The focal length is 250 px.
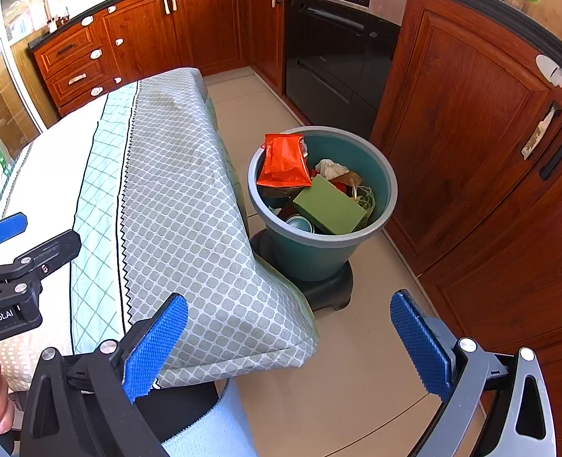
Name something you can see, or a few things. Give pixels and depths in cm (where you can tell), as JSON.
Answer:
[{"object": "teal bin", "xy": [385, 182], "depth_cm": 37.7}, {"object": "small round can", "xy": [299, 223]}, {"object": "orange bag", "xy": [283, 163], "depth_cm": 35.8}, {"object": "light blue sleeve", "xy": [212, 444]}, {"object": "green box", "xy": [328, 206], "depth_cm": 35.3}]

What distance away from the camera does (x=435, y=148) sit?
0.422m

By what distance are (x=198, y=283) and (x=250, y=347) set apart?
3.03 inches

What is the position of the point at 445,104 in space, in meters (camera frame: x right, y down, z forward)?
(0.309, -0.234, 0.348)

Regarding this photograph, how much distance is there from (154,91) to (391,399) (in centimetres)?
97.1

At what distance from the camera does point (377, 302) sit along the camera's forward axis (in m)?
0.679

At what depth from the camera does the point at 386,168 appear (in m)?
0.372

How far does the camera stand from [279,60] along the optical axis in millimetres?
913

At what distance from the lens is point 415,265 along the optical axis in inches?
24.74

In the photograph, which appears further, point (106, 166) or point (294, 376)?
point (294, 376)

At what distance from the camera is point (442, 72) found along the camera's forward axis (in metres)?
0.316

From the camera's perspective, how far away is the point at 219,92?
124.8 centimetres

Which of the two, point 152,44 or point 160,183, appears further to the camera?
point 152,44

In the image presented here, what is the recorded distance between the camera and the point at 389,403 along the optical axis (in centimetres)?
52.5

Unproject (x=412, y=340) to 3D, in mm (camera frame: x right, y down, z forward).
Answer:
(52, 45, 81)

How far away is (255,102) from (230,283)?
1.198m

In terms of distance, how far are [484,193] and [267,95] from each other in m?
1.189

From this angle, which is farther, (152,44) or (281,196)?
(152,44)
